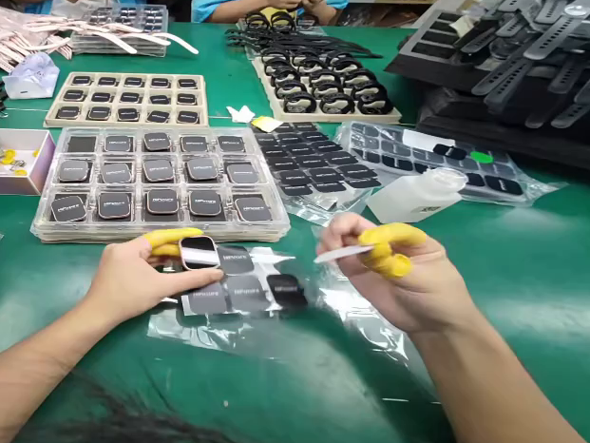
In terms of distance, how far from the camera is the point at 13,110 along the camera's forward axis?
15.06 inches

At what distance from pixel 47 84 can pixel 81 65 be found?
168mm

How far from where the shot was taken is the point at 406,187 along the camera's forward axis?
47.6 cm

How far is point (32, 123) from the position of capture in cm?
38.8

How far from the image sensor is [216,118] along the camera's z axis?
543 mm

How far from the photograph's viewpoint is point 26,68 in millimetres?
379

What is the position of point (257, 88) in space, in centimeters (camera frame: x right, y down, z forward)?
(-6.4, -37.2, 64.3)

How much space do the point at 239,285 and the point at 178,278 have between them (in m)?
0.07

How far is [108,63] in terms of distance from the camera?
1.851 feet

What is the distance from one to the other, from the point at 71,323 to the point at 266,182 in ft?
1.00

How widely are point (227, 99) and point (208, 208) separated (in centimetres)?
37.6

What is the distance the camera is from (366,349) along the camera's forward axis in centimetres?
40.4

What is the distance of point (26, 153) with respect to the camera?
346 mm

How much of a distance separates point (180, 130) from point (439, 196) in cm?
34.2

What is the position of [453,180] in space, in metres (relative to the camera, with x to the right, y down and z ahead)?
(0.165, -0.067, 0.461)

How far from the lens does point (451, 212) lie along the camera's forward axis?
599mm

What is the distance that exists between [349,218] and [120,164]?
0.901 ft

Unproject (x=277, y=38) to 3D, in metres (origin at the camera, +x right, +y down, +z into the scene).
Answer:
(-0.023, -0.620, 0.777)
